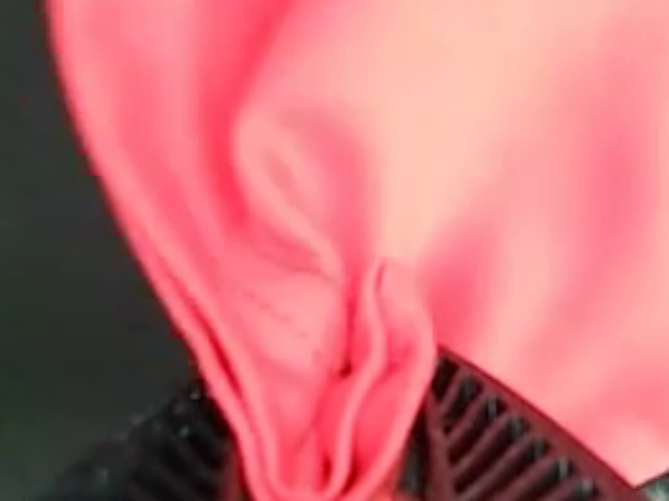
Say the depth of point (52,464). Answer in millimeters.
About 212 millimeters

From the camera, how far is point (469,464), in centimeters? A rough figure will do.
About 11 centimeters

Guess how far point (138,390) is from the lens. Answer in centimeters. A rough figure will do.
About 20 centimeters

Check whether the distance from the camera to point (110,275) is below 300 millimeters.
Yes

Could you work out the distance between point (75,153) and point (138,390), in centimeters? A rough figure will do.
About 5 centimeters

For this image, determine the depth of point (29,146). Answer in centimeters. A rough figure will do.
About 17 centimeters

